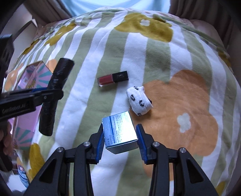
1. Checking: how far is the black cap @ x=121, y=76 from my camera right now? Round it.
23 cm
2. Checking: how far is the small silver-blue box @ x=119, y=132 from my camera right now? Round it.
9 cm
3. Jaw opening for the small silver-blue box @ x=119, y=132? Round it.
3 cm
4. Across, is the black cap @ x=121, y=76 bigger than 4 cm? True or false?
false
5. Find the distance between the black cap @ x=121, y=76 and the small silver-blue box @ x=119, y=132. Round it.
17 cm
